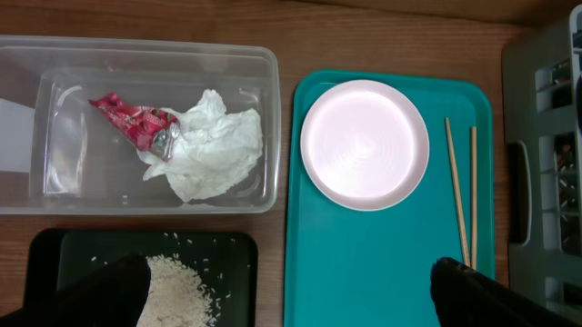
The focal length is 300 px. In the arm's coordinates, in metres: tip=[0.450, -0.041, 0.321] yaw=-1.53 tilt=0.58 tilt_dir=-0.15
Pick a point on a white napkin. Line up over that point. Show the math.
White napkin: pixel (213, 150)
Going straight down, the gripper lands at: (263, 214)
Offset right in the image ≈ -0.068 m
Offset up in the image ≈ 0.084 m
Image right, in the arm's axes = (cos(yaw), sin(yaw)) = (cos(-1.53), sin(-1.53)) = (0.041, -0.999)
Image up, in the arm's axes = (-sin(yaw), cos(yaw)) = (0.999, 0.041)
Move = offset right * image right + offset up * image up = -0.068 * (0.041, -0.999) + 0.084 * (0.999, 0.041) = (0.081, 0.071) m
New position = tip + move = (0.450, -0.041) + (0.081, 0.071) = (0.531, 0.030) m
Length of the move = sqrt(0.081^2 + 0.071^2) = 0.108 m
Lined up before the move (within 0.02 m)? 0.108 >= 0.02, so no
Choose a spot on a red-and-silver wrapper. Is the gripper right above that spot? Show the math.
Red-and-silver wrapper: pixel (131, 117)
Going straight down, the gripper lands at: (263, 214)
Offset right in the image ≈ -0.168 m
Offset up in the image ≈ 0.121 m
Image right, in the arm's axes = (cos(yaw), sin(yaw)) = (cos(-1.53), sin(-1.53)) = (0.041, -0.999)
Image up, in the arm's axes = (-sin(yaw), cos(yaw)) = (0.999, 0.041)
Move = offset right * image right + offset up * image up = -0.168 * (0.041, -0.999) + 0.121 * (0.999, 0.041) = (0.114, 0.173) m
New position = tip + move = (0.450, -0.041) + (0.114, 0.173) = (0.564, 0.132) m
Length of the move = sqrt(0.114^2 + 0.173^2) = 0.207 m
Lined up (within 0.02 m)? 0.207 >= 0.02, so no
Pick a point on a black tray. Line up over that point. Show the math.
Black tray: pixel (241, 272)
Going straight down, the gripper lands at: (263, 214)
Offset right in the image ≈ -0.028 m
Offset up in the image ≈ -0.079 m
Image right, in the arm's axes = (cos(yaw), sin(yaw)) = (cos(-1.53), sin(-1.53)) = (0.041, -0.999)
Image up, in the arm's axes = (-sin(yaw), cos(yaw)) = (0.999, 0.041)
Move = offset right * image right + offset up * image up = -0.028 * (0.041, -0.999) + (-0.079) * (0.999, 0.041) = (-0.080, 0.025) m
New position = tip + move = (0.450, -0.041) + (-0.080, 0.025) = (0.370, -0.016) m
Length of the move = sqrt((-0.080)^2 + 0.025^2) = 0.084 m
Lined up before the move (within 0.02 m)? 0.084 >= 0.02, so no
